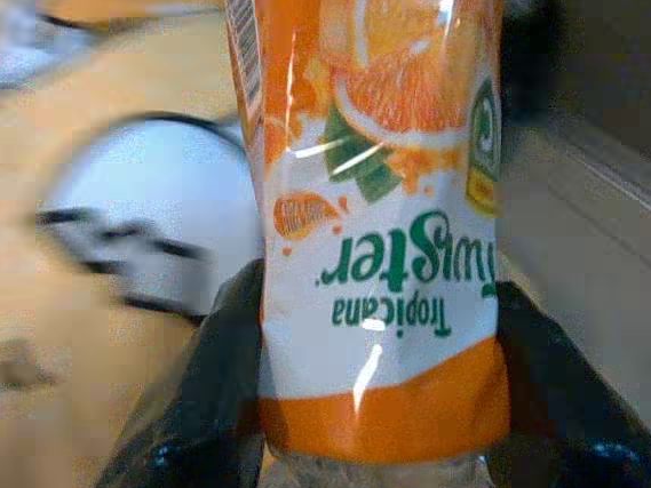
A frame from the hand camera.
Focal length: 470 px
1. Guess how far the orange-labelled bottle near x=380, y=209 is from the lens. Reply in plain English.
It's about 65 mm away.
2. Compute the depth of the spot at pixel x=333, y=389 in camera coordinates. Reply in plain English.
The spot at pixel x=333, y=389 sits about 65 mm away.
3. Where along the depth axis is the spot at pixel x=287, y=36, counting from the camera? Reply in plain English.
That's 74 mm.
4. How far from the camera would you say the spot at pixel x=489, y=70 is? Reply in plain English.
It's about 70 mm away.
